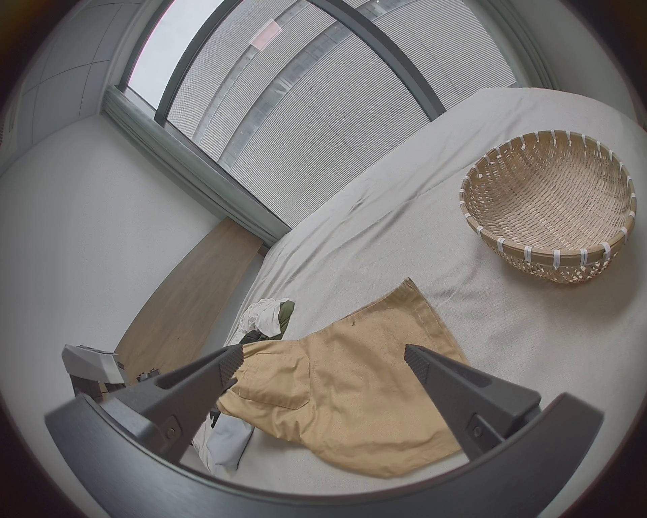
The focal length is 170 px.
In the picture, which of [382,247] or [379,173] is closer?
[382,247]

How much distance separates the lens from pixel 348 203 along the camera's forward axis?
0.78 m

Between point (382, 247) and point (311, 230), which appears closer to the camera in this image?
point (382, 247)

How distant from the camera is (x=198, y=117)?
0.95 m

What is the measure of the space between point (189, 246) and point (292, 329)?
1081mm

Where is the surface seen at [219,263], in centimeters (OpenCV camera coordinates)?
(-71.5, 2.6, 110.4)

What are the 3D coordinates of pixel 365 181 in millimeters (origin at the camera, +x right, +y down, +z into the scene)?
(215, -394, 832)

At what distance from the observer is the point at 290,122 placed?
3.166ft

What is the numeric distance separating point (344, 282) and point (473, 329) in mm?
305

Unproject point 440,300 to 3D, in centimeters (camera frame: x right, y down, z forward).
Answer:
(17.3, 6.1, 22.4)

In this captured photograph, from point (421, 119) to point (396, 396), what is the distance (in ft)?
4.48

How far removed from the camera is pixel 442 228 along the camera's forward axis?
0.30 metres

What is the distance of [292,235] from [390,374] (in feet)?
3.53

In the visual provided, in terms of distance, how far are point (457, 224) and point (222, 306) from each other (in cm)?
117.4

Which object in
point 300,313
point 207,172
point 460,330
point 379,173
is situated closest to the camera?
point 460,330

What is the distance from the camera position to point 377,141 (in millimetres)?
975

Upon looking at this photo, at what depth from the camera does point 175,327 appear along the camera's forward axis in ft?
2.37

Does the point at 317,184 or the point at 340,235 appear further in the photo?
the point at 317,184

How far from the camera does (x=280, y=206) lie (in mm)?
1364

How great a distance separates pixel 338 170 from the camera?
44.47 inches

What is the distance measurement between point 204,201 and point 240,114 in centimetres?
73.0

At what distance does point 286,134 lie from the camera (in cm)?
101.6

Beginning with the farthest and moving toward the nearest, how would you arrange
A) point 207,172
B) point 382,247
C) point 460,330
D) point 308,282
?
1. point 207,172
2. point 308,282
3. point 382,247
4. point 460,330
